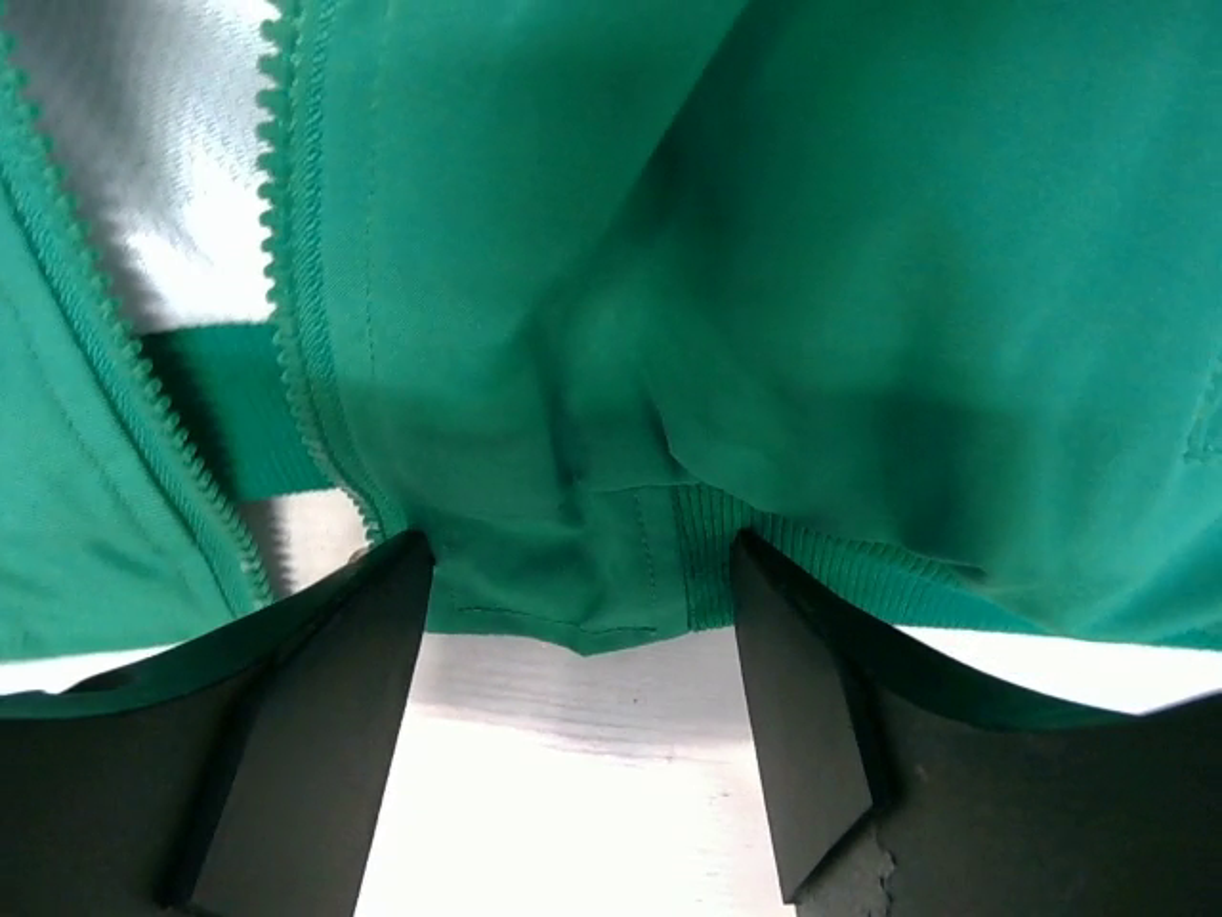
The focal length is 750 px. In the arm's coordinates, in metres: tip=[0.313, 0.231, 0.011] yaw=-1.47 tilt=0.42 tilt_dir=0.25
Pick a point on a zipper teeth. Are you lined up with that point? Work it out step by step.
Zipper teeth: at (83, 285)
Spot straight below the gripper: (579, 553)
Error right in the image ≈ -0.066 m
Error up in the image ≈ 0.058 m
Image right, in the arm's axes = (cos(yaw), sin(yaw)) = (cos(-1.47), sin(-1.47)) = (0.101, -0.995)
Image up, in the arm's axes = (-sin(yaw), cos(yaw)) = (0.995, 0.101)
Move = error right × image right + error up × image up = -0.066 × (0.101, -0.995) + 0.058 × (0.995, 0.101) = (0.051, 0.072) m
Goal = tip + move = (0.313, 0.231) + (0.051, 0.072) = (0.364, 0.303) m
Length of the move = √(0.051² + 0.072²) = 0.088 m
Lined up (within 0.02 m)? 0.088 ≥ 0.02, so no
